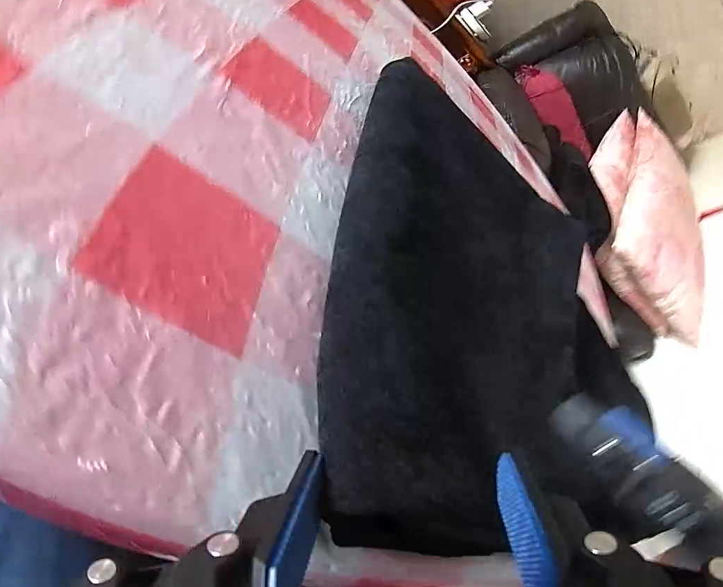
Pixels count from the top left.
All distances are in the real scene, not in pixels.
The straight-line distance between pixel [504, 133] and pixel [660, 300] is 76.0 cm.
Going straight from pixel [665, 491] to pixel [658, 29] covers 176.3 cm.
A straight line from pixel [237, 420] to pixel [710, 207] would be 176.1 cm long.
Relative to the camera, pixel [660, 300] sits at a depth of 93.9 cm.
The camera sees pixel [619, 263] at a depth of 95.9 cm.
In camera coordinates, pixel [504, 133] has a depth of 51.7 cm.
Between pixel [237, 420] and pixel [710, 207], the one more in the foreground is pixel [237, 420].
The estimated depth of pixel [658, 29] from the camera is 111.3 cm.
